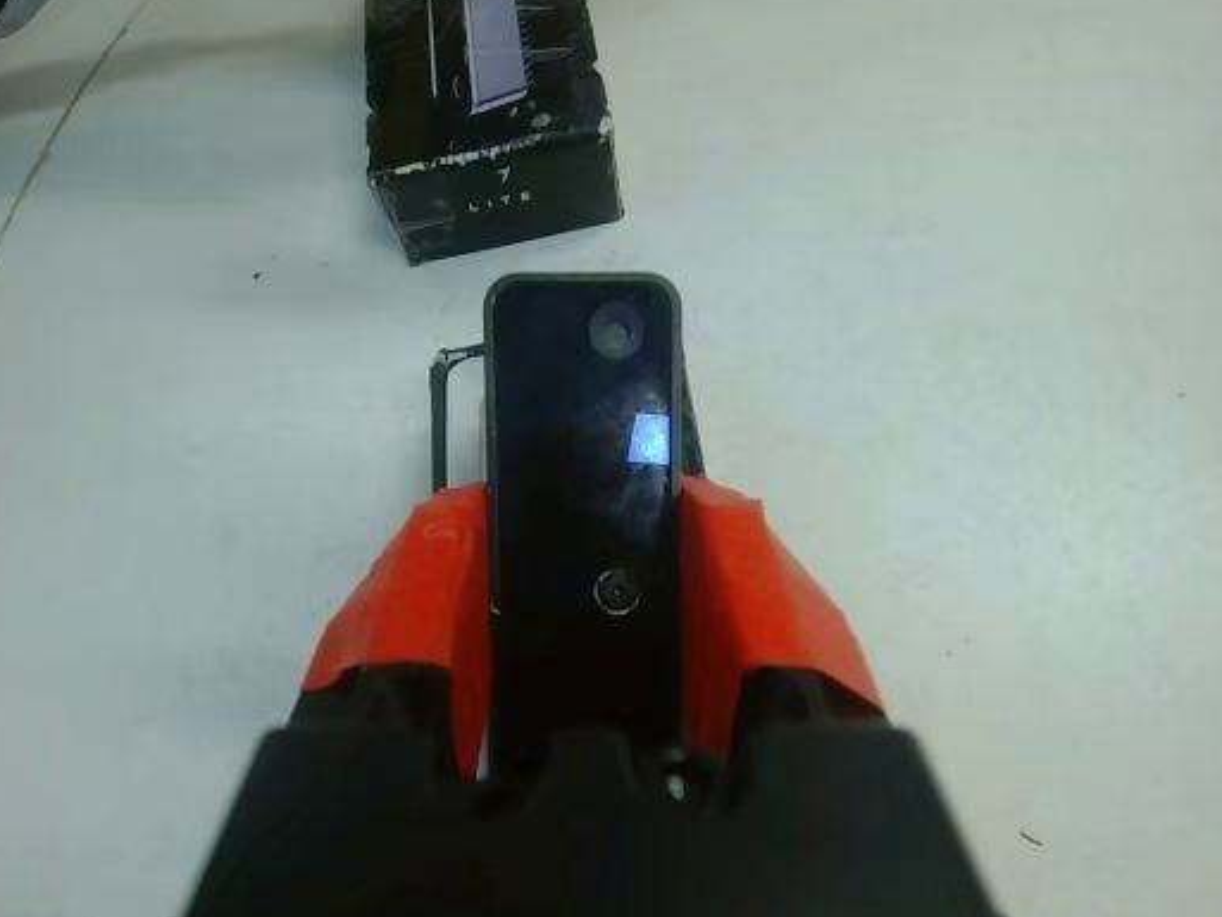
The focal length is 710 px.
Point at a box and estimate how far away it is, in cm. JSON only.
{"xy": [491, 153], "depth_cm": 14.9}
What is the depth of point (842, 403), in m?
0.14
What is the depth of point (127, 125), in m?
0.21
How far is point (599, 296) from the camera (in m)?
0.11
